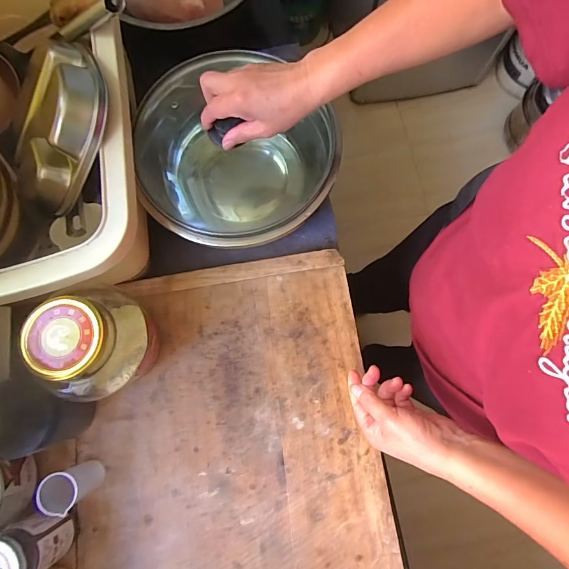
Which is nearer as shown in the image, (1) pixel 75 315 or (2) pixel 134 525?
(1) pixel 75 315

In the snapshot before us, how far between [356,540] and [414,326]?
273 mm

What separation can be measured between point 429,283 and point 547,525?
0.23 metres

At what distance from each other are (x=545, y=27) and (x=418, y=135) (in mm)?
1358

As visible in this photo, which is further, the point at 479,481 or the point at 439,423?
the point at 439,423

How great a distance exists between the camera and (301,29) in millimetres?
1518

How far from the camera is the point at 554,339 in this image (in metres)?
0.20

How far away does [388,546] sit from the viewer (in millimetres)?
439

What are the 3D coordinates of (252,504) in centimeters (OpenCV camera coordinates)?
(-4.0, 27.5, 45.0)

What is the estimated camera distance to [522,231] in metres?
0.21

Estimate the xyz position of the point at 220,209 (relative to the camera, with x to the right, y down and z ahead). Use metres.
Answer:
(-0.099, -0.116, 0.559)

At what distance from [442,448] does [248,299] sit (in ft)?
0.97

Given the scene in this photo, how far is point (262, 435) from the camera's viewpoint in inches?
18.41

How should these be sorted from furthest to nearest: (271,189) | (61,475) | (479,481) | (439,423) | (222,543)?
1. (271,189)
2. (222,543)
3. (61,475)
4. (439,423)
5. (479,481)

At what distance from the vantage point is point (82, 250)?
37.0 centimetres

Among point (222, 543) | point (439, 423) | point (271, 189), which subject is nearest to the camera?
point (439, 423)

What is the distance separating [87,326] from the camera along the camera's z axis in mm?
360

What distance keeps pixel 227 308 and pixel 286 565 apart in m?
0.33

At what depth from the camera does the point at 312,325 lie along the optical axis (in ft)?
1.63

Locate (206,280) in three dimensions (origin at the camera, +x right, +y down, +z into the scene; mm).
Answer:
(-111, -5, 514)

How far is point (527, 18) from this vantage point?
257 mm

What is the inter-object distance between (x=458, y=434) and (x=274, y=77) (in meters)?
0.40

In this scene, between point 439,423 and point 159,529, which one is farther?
point 159,529
